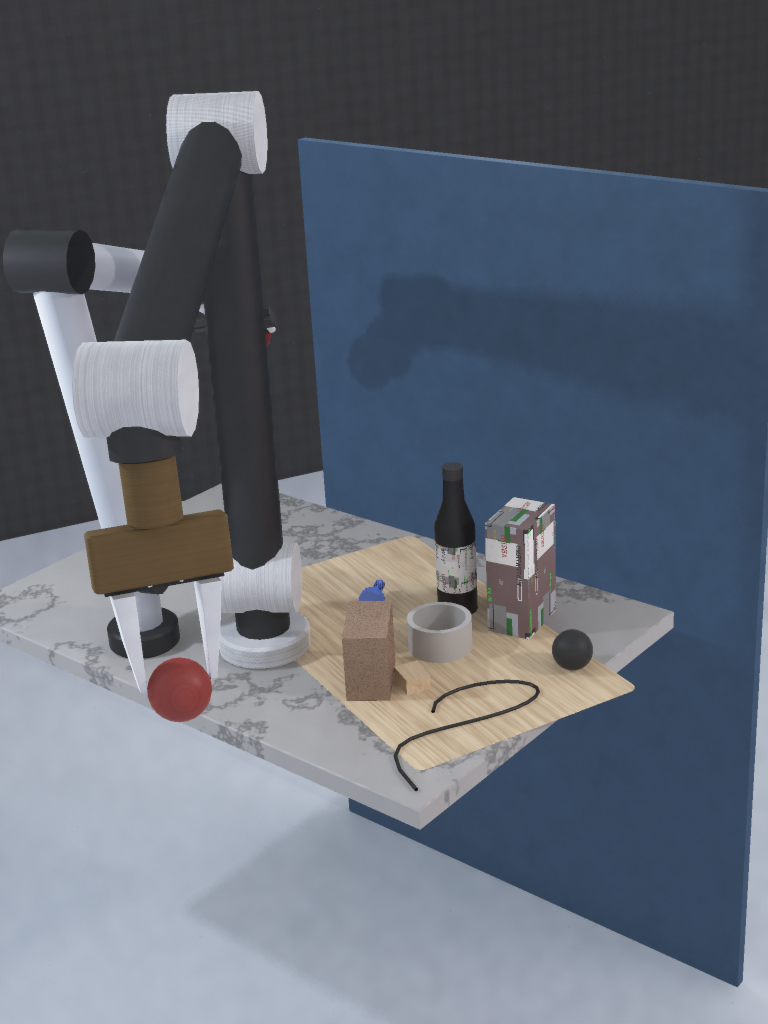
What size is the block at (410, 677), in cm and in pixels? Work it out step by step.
Real size ≈ 4.5 cm
Opposite edges: (396, 681), (428, 673)
Size in pixels = √((428 − 396)² + (681 − 673)²) = 33 px
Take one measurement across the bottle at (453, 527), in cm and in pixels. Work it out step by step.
Real size ≈ 21.4 cm
Opposite edges: (451, 462), (457, 603)
Size in pixels = √((457 − 451)² + (603 − 462)²) = 141 px
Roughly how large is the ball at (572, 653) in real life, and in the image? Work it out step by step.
Real size ≈ 5.6 cm
Opposite edges: (572, 629), (572, 670)
Size in pixels = 670 − 629 = 41 px
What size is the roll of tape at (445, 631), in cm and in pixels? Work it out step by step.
Real size ≈ 8.9 cm
Opposite edges: (408, 633), (471, 631)
Size in pixels = √((471 − 408)² + (633 − 631)²) = 63 px
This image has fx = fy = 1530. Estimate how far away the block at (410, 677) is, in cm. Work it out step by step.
Distance from the camera = focal length × real size ÷ size in pixels = 1530 × 4.5 ÷ 33 = 208.6 cm
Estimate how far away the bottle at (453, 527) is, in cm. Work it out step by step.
Distance from the camera = focal length × real size ÷ size in pixels = 1530 × 21.4 ÷ 141 = 232.2 cm
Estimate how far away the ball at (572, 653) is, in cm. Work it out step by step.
Distance from the camera = focal length × real size ÷ size in pixels = 1530 × 5.6 ÷ 41 = 209.0 cm
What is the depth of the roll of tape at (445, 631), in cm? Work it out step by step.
Distance from the camera = focal length × real size ÷ size in pixels = 1530 × 8.9 ÷ 63 = 216.1 cm
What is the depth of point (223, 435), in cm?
206.0
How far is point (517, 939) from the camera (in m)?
2.94
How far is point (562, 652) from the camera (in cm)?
208.5
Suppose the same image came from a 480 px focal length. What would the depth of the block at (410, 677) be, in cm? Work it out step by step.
Distance from the camera = focal length × real size ÷ size in pixels = 480 × 4.5 ÷ 33 = 65.5 cm
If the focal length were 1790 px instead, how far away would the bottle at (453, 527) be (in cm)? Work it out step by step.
Distance from the camera = focal length × real size ÷ size in pixels = 1790 × 21.4 ÷ 141 = 271.7 cm
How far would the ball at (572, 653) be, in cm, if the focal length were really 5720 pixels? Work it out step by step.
Distance from the camera = focal length × real size ÷ size in pixels = 5720 × 5.6 ÷ 41 = 781.3 cm
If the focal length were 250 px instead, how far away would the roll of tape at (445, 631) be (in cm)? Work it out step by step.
Distance from the camera = focal length × real size ÷ size in pixels = 250 × 8.9 ÷ 63 = 35.3 cm
